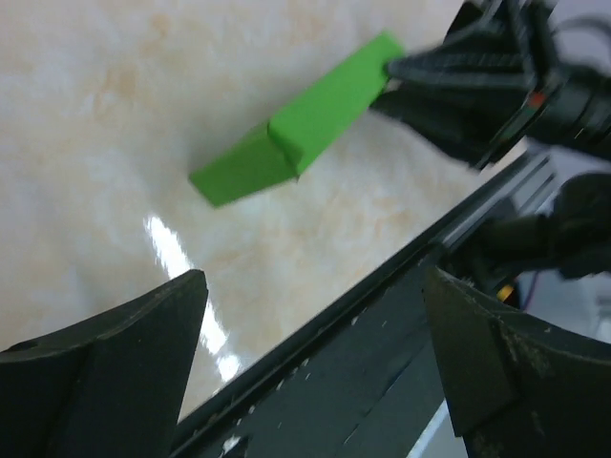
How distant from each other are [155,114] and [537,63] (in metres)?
0.23

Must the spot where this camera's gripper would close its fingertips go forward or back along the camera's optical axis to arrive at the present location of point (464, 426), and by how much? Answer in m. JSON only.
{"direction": "back", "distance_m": 0.040}

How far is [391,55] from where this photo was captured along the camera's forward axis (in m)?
0.22

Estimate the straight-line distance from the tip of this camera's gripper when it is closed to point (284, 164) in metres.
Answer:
0.05

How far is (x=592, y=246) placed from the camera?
30.7 cm

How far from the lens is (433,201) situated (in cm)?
38.1

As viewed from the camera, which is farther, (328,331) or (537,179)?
(537,179)

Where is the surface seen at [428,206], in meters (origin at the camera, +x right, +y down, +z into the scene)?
(0.118, -0.023, 0.373)

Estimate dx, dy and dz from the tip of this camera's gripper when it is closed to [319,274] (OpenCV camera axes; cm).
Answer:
(0.6, 1.3, 12.0)

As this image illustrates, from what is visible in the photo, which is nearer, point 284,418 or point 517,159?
point 284,418

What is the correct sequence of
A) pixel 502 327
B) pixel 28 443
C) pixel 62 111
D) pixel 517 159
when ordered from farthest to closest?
pixel 517 159 > pixel 62 111 > pixel 502 327 > pixel 28 443

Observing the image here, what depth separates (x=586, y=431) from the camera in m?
0.06

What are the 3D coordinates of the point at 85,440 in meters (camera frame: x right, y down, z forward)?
(-0.046, 0.043, 0.075)

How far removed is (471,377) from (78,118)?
0.21 m

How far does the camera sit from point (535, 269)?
0.37 m

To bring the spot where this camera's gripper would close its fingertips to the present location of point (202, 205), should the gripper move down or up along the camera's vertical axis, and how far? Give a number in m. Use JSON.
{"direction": "up", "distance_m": 0.033}

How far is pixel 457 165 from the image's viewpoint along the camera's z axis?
1.399ft

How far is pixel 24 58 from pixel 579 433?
24.5 centimetres

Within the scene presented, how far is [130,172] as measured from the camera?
7.79 inches

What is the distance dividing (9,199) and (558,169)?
72.6cm

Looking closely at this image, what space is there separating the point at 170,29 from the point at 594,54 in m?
0.59

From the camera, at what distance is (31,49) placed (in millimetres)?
179

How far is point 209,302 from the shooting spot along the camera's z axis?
213mm

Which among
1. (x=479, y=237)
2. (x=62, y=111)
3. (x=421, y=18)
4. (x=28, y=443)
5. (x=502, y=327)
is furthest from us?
(x=421, y=18)

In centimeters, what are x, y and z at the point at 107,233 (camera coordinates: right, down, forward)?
(-10.2, 0.2, 18.6)

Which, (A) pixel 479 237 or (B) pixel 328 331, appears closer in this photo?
(B) pixel 328 331

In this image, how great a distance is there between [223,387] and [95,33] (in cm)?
20.7
